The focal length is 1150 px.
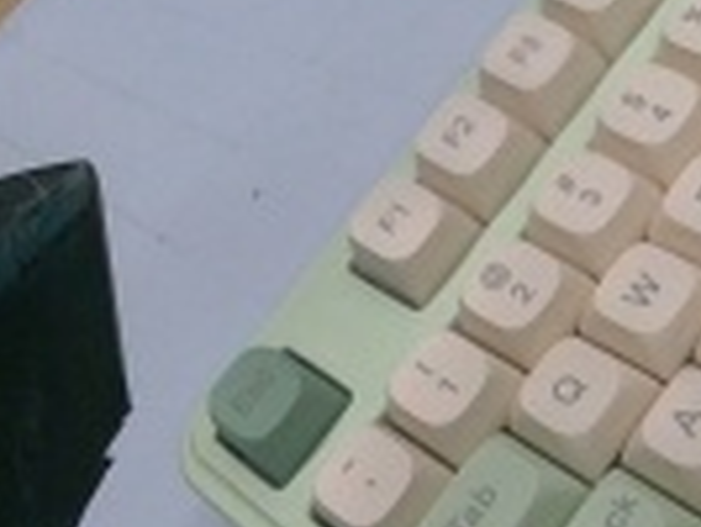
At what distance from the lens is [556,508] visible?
0.526 ft

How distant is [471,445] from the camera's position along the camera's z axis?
0.174 m

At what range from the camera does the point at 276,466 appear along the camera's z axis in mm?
189

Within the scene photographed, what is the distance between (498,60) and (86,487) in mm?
127

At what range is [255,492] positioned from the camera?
0.629ft

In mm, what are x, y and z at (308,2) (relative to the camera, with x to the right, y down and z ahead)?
(-10, -71, 319)

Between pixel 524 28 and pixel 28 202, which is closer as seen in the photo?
pixel 28 202

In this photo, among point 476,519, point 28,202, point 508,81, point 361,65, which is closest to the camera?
point 28,202

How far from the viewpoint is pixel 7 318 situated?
0.086 meters

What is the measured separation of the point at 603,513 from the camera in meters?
0.153

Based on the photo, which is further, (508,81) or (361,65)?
(361,65)

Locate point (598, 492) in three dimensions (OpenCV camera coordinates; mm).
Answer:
(35, 32, 156)

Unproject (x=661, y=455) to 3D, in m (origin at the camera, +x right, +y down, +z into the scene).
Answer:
(0.043, 0.027, 0.153)

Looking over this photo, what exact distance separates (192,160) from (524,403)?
6.30 inches

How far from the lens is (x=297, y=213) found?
0.272 m

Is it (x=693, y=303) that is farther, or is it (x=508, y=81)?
(x=508, y=81)

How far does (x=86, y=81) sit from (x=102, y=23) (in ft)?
0.081

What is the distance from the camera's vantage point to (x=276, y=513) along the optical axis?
0.187 meters

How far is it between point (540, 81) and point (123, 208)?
14.7 cm

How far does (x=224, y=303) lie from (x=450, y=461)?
0.344 feet

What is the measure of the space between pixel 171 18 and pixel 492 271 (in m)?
0.200

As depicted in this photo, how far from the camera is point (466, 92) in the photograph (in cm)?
20.7

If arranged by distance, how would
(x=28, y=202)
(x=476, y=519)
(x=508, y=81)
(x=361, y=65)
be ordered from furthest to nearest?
(x=361, y=65)
(x=508, y=81)
(x=476, y=519)
(x=28, y=202)
